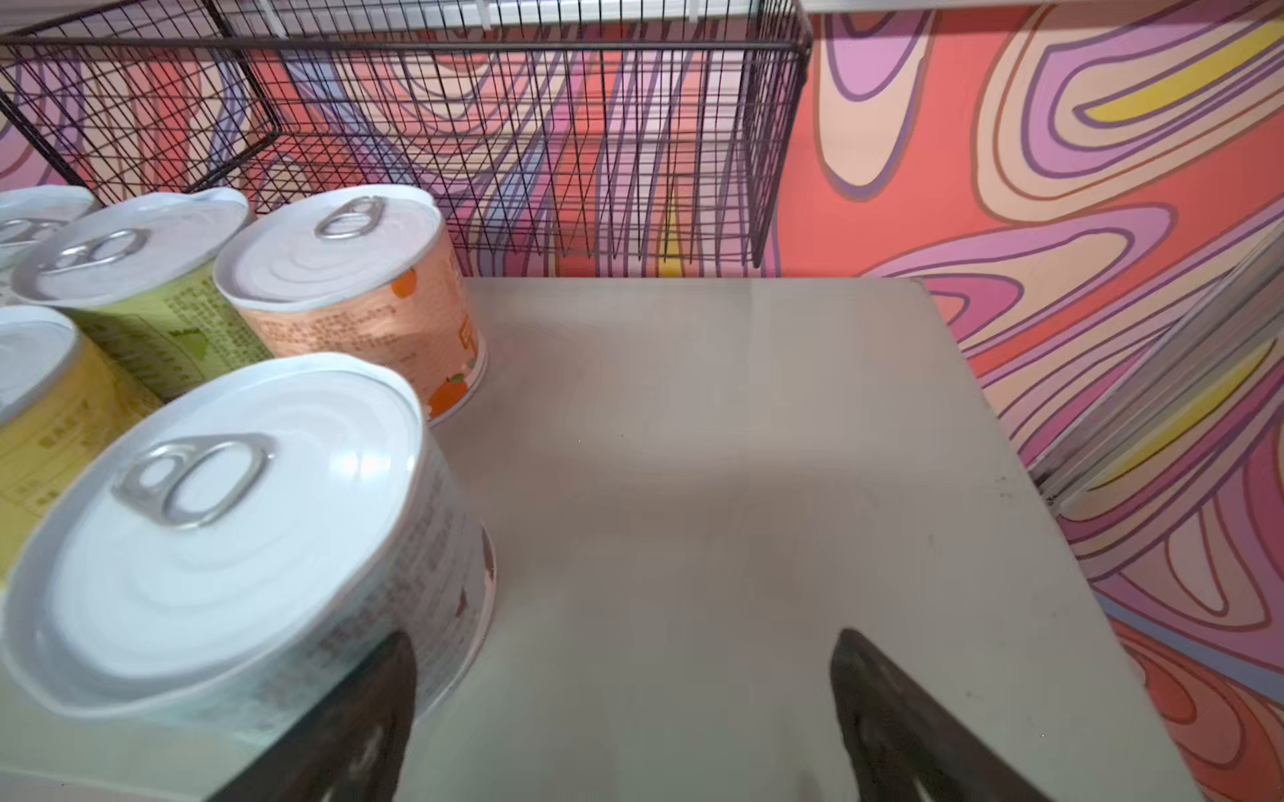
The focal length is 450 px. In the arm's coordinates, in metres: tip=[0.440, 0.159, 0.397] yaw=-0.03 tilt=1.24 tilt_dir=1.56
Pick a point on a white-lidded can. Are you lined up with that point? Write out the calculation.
White-lidded can: pixel (265, 532)
Where the gripper would land if lowered straight down: (619, 697)
Error right in the image: about -0.063 m
Error up in the image: about 0.014 m
Image right, in the arm's axes = (cos(yaw), sin(yaw)) = (cos(-0.03), sin(-0.03)) = (1.000, -0.030)
Image up, in the arm's axes = (-sin(yaw), cos(yaw)) = (0.030, 1.000)
Move = error right * image right + error up * image up = -0.063 * (1.000, -0.030) + 0.014 * (0.030, 1.000) = (-0.063, 0.016) m
Target = tip + move = (0.440, 0.159) + (-0.063, 0.016) = (0.377, 0.175) m
Length of the move = sqrt((-0.063)^2 + 0.016^2) = 0.065 m
Lined up (within 0.02 m)? 0.065 >= 0.02, so no
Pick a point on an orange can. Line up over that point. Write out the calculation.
Orange can: pixel (341, 277)
Where the gripper would land if lowered straight down: (619, 697)
Error right in the image: about -0.085 m
Error up in the image: about 0.100 m
Image right, in the arm's axes = (cos(yaw), sin(yaw)) = (cos(-0.03), sin(-0.03)) = (1.000, -0.030)
Image up, in the arm's axes = (-sin(yaw), cos(yaw)) = (0.030, 1.000)
Move = error right * image right + error up * image up = -0.085 * (1.000, -0.030) + 0.100 * (0.030, 1.000) = (-0.082, 0.103) m
Target = tip + move = (0.440, 0.159) + (-0.082, 0.103) = (0.358, 0.262) m
Length of the move = sqrt((-0.082)^2 + 0.103^2) = 0.132 m
Already lined up (within 0.02 m)? 0.132 >= 0.02, so no
